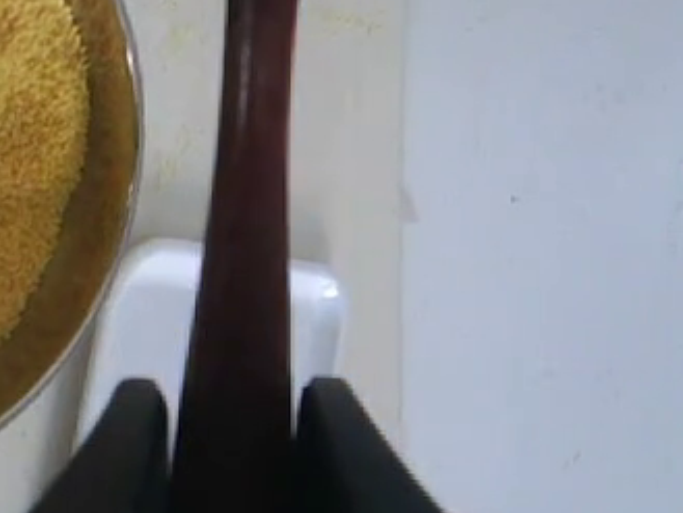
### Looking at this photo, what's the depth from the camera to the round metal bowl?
0.284 metres

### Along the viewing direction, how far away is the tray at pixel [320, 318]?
0.530 metres

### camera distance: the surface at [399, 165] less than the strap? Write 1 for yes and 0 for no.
No strap visible

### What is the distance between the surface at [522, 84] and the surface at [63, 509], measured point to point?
0.495 metres

